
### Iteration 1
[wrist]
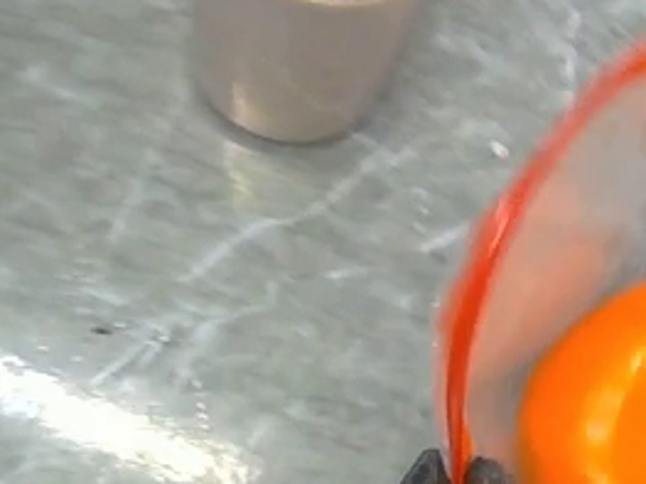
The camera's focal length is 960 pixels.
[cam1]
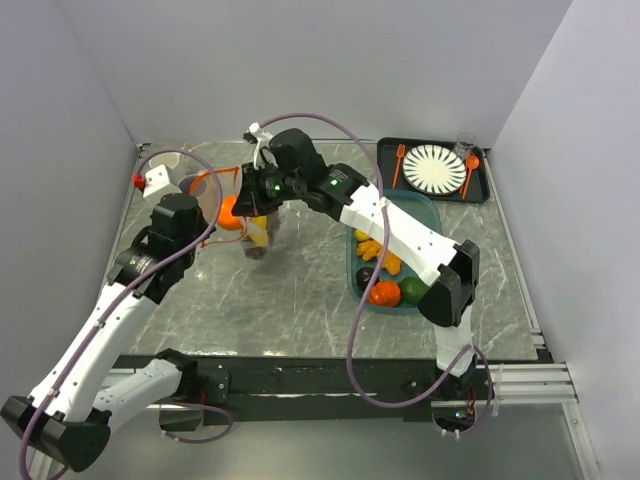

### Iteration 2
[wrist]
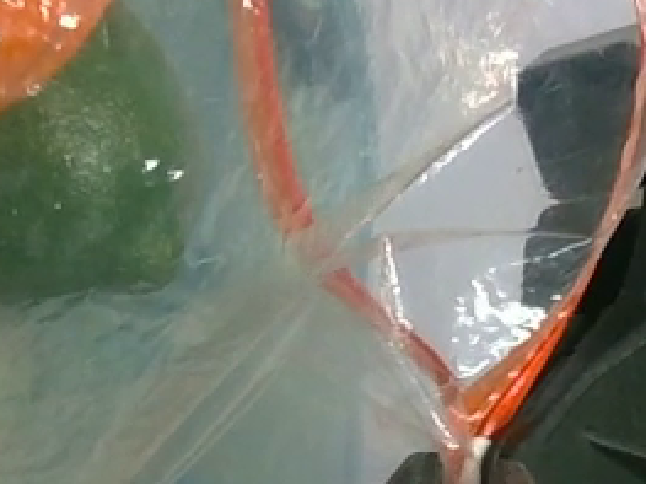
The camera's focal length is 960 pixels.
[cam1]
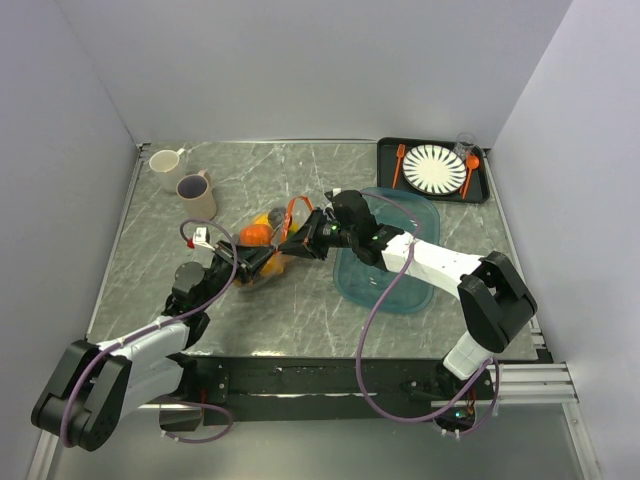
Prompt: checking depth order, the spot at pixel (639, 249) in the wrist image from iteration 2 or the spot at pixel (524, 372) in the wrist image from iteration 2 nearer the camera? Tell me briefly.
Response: The spot at pixel (524, 372) in the wrist image from iteration 2 is the nearer one.

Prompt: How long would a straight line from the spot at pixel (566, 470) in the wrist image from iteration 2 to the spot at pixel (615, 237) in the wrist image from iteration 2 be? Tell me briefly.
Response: It comes to 0.082 metres.

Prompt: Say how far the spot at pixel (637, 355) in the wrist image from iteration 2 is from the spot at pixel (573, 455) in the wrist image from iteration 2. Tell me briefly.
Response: Just about 0.039 metres.

